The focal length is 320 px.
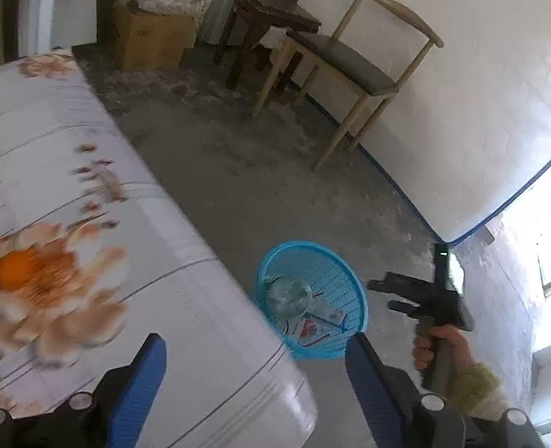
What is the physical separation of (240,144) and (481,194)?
3.333ft

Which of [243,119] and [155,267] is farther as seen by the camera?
[243,119]

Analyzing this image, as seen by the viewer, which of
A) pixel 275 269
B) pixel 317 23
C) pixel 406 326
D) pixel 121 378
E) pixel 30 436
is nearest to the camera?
pixel 30 436

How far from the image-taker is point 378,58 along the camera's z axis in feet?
4.09

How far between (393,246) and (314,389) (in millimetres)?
660

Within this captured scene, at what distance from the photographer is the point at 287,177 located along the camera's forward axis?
111.0 cm

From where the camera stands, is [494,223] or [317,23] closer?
[317,23]

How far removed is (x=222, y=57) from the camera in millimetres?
1512

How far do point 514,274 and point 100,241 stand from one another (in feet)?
7.47

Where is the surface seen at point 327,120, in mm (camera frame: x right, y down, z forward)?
(264, -521, 1519)

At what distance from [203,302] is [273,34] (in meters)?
1.25

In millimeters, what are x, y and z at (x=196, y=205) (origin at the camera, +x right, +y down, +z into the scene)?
(-222, -56, 870)

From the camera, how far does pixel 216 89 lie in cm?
129.0

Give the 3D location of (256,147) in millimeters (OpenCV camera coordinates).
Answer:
(-66, -283, 1144)

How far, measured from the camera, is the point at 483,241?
1632 millimetres

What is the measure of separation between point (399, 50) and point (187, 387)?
4.787ft

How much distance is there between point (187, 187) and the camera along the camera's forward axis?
0.90 m

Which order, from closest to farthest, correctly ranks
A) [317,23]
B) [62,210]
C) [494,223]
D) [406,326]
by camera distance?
[62,210]
[406,326]
[317,23]
[494,223]

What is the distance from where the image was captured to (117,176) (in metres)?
0.25

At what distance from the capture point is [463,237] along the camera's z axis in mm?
1266

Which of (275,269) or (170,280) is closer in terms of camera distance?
(170,280)

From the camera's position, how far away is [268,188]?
1.03 meters

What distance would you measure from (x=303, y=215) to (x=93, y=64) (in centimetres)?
111.6
